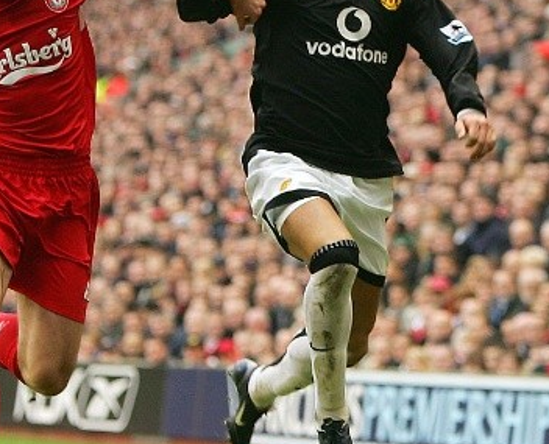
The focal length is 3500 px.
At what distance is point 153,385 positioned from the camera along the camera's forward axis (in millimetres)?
35521

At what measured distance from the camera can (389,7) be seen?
50.9 ft

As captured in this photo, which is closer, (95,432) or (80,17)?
(80,17)

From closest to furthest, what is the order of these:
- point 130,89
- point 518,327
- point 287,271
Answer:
point 518,327 → point 287,271 → point 130,89

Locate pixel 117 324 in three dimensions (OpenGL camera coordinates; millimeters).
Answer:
(-1725, -1133, -38541)

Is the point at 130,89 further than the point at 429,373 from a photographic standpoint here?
Yes

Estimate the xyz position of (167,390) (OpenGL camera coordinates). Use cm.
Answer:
(-107, -169, -3518)

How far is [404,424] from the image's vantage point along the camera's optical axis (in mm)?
30068

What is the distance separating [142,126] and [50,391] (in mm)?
31309

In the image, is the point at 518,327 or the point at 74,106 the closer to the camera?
the point at 74,106

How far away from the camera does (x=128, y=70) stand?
180 feet

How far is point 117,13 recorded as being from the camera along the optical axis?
61.2 meters

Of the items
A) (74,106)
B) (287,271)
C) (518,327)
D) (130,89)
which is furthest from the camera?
(130,89)

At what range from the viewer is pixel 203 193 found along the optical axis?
134 feet

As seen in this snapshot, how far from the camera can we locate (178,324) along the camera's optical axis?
37680 millimetres

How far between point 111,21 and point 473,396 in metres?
32.5

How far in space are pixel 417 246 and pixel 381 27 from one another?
57.6ft

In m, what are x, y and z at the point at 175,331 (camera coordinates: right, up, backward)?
(-1.06, -1.16, -37.37)

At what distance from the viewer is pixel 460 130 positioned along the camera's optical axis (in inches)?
556

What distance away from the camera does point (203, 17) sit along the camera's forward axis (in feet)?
49.3

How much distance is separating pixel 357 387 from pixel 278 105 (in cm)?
1564

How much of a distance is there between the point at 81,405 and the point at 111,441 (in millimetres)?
860

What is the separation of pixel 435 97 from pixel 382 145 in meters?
21.8
